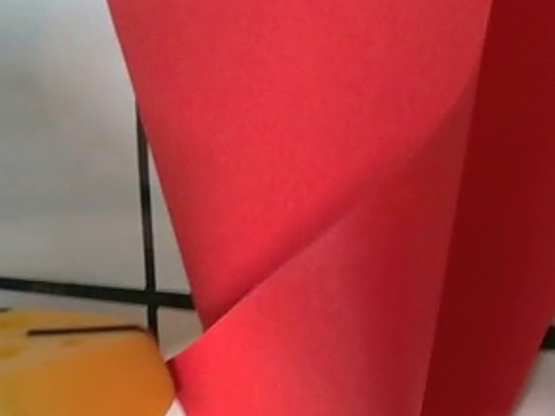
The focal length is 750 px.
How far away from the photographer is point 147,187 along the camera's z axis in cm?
17.3

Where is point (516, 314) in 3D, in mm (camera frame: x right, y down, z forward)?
(35, 15, 107)

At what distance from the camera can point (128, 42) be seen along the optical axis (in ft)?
0.563

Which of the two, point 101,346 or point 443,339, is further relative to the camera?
point 101,346

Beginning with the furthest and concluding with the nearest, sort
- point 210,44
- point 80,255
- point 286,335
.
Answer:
point 80,255 > point 210,44 > point 286,335

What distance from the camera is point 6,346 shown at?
0.134 m

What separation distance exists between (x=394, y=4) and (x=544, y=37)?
1.05 inches

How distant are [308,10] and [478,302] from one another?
58 mm

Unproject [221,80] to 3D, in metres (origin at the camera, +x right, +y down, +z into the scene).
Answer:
(-0.010, -0.024, 0.150)

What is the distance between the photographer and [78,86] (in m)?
0.190

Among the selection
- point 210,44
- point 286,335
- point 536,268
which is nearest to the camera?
point 536,268

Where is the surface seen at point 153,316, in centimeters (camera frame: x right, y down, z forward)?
(-2.8, 2.5, 17.3)

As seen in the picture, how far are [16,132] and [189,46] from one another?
0.077 metres

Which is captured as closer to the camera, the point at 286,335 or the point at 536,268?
the point at 536,268

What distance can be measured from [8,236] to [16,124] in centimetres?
3.1

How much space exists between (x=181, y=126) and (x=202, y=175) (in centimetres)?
1.1

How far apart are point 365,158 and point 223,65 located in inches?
1.53

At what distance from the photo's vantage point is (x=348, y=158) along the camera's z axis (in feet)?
0.421

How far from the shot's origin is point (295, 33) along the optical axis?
13.6cm

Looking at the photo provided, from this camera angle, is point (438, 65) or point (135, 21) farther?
point (135, 21)

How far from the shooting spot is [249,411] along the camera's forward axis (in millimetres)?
138

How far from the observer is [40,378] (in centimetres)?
12.3

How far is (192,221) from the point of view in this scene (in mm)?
159
